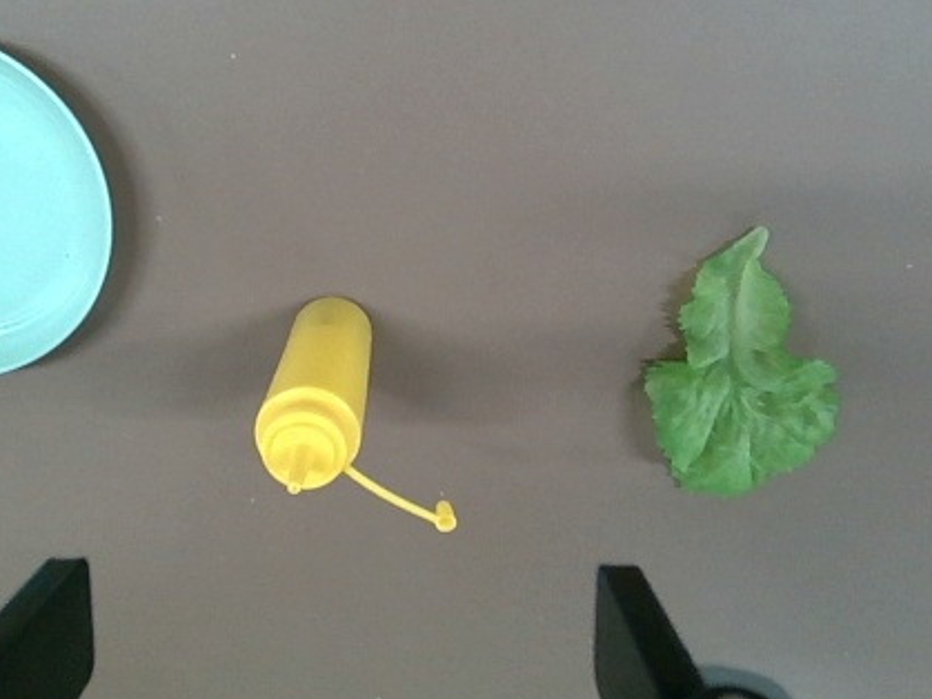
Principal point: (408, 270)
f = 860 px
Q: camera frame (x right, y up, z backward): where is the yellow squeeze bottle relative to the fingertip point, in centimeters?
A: [-3.2, -0.4, -21.0]
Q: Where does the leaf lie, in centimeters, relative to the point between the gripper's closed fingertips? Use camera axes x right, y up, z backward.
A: [21.8, -2.6, -36.1]
